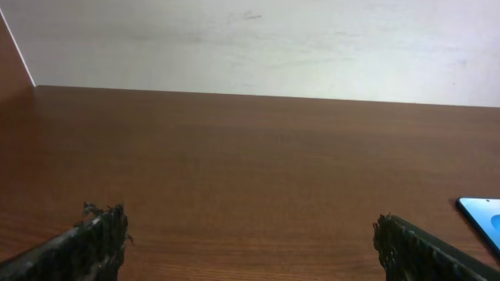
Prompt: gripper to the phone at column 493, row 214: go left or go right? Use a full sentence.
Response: The lateral correction needed for the phone at column 493, row 214 is to the right.

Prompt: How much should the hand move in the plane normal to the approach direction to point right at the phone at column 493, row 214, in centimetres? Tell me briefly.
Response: Go 28.5 centimetres right and 15.9 centimetres down.

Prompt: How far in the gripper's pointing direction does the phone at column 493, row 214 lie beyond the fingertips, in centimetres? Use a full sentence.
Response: The axial distance from the jaws to the phone at column 493, row 214 is 17.5 centimetres.

